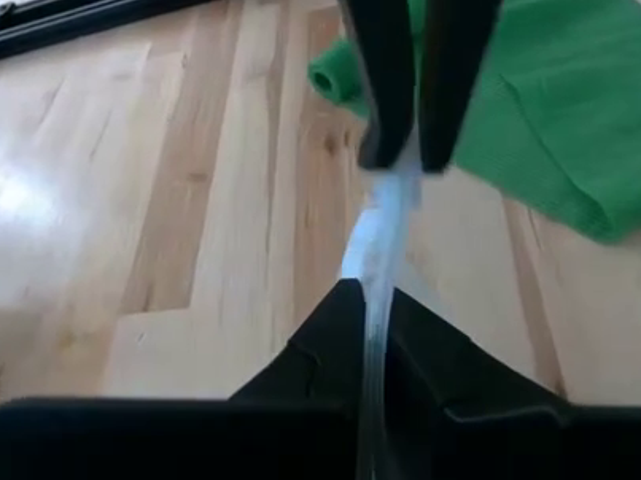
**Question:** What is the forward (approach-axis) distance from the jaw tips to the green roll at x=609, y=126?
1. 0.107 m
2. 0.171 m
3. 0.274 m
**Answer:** 2.

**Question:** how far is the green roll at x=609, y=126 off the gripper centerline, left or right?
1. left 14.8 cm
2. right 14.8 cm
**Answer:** 2.

